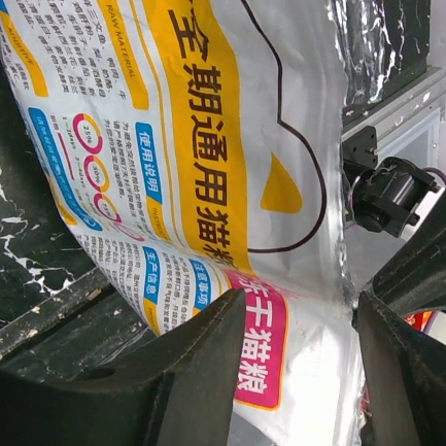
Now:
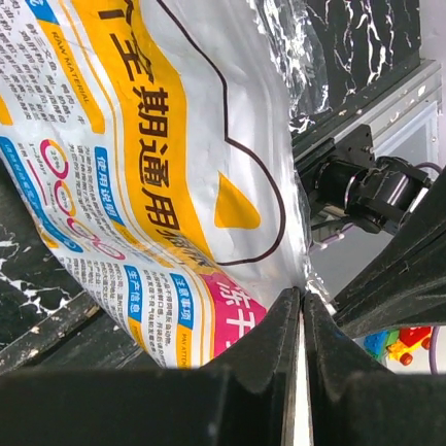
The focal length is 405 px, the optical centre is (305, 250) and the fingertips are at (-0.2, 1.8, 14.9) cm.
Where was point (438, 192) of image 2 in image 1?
out of view
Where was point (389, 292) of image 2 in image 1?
[422, 275]
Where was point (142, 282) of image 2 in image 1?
[161, 264]
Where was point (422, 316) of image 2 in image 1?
[442, 300]
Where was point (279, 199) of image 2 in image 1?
[322, 185]
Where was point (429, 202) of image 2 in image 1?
out of view
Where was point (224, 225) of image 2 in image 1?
[268, 207]
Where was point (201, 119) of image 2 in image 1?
[254, 100]
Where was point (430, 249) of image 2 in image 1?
out of view
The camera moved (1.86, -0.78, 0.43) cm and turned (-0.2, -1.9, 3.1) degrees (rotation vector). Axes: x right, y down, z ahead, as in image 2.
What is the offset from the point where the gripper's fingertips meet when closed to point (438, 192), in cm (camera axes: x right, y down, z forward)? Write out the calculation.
Same point in image 1: out of view, so can't triangulate
Depth: about 13.5 cm
Right of the camera = (x - centre x) * depth / focal length = (438 - 305) * 13.5 / 405 = 4.4 cm
Down from the camera = (y - centre y) * depth / focal length = (192 - 250) * 13.5 / 405 = -1.9 cm
From the fingertips = (right, down, depth) - fingertips = (4.4, -1.9, 13.5) - (-0.2, 1.8, 14.9) = (4.6, -3.7, -1.4) cm
Between the fingers? no
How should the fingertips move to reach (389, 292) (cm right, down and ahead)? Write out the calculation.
Same point in image 1: (422, 275)
Lens distortion: small
Corrected for the turn = (422, 275) rotated by (0.2, 1.9, -3.1) degrees = (438, 267)
Shift in x = 438 - 389 = 49 px
Pixels from centre = 438 - 305 = 133 px
Depth = (focal length * move right - pixels from centre * move ahead) / shift = (405 * 1.86 - 133 * 0.43) / 49 = (753.3 - 57.19) / 49 = 696.11 / 49 = 14.2 cm
Right of the camera = (x - centre x) * depth / focal length = (389 - 305) * 14.2 / 405 = 2.9 cm
Down from the camera = (y - centre y) * depth / focal length = (292 - 250) * 14.2 / 405 = 1.5 cm
From the fingertips = (right, down, depth) - fingertips = (2.9, 1.5, 14.2) - (-0.2, 1.8, 14.9) = (3.1, -0.3, -0.7) cm
Between the fingers? maybe
